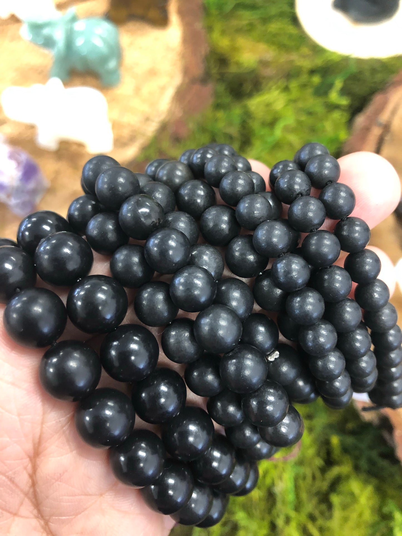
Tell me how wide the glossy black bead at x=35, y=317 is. 1.2 cm
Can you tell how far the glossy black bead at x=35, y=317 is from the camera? 10.0 cm
